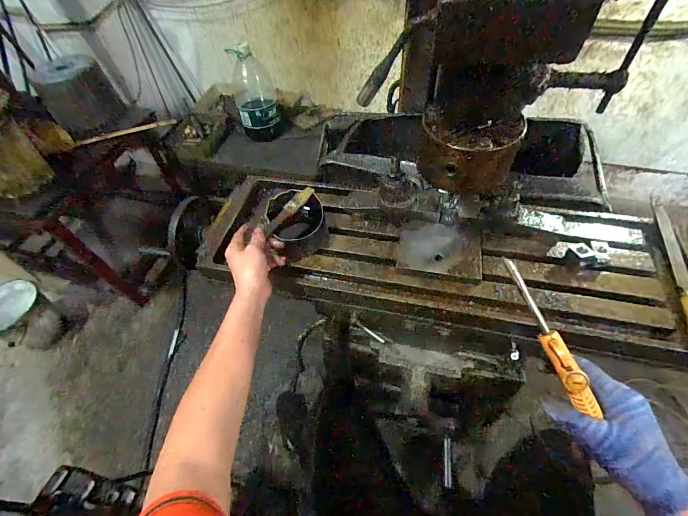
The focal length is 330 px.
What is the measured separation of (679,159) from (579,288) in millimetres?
1602

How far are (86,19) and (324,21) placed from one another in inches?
43.01

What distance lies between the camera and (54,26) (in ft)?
4.647

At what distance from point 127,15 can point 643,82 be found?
2.269 meters

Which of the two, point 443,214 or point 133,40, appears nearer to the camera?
point 443,214

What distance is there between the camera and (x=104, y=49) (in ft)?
5.170

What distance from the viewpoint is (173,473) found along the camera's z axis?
0.293 meters

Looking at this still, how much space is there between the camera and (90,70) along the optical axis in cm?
121.5

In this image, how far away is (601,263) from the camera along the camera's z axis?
51.0 cm

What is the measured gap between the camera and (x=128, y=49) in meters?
1.637

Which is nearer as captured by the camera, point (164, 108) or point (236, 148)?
point (236, 148)

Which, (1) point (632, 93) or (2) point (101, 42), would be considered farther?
(2) point (101, 42)

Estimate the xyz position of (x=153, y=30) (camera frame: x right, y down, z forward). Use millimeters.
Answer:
(-962, -1147, 1629)

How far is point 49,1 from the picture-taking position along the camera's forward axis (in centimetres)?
135.9

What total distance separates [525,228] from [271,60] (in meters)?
1.592

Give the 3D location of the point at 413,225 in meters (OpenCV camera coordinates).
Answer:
(0.119, -0.056, 0.572)

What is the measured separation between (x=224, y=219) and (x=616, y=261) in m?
0.665

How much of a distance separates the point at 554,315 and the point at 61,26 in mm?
2130

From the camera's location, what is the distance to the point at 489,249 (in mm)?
547

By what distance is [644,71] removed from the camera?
1271 mm

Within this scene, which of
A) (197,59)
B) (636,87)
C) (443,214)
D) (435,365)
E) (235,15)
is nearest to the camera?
(443,214)

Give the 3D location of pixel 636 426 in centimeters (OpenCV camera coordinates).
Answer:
(25.8, 14.9, 30.3)

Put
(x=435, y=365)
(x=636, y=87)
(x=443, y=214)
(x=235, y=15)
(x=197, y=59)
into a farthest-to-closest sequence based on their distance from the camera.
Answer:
(x=197, y=59) > (x=235, y=15) > (x=636, y=87) > (x=435, y=365) > (x=443, y=214)
